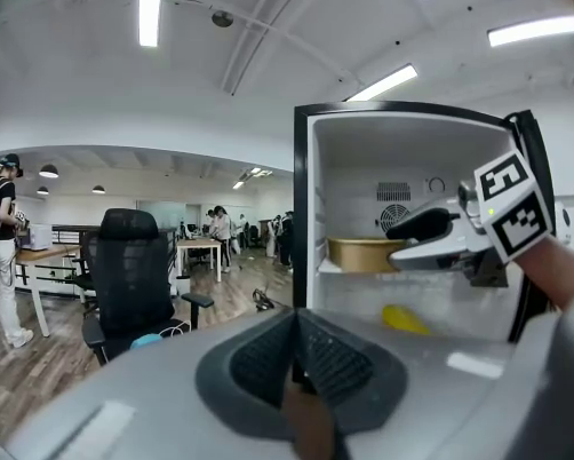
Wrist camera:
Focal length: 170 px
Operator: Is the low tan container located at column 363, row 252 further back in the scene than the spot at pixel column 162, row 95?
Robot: no
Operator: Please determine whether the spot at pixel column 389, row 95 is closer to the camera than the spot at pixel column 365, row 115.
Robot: no
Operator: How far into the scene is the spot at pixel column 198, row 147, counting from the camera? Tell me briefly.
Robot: It's about 2.44 m away.
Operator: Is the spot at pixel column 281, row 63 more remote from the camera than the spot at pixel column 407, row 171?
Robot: yes
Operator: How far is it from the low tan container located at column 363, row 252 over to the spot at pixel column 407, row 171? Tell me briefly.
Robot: approx 0.30 m
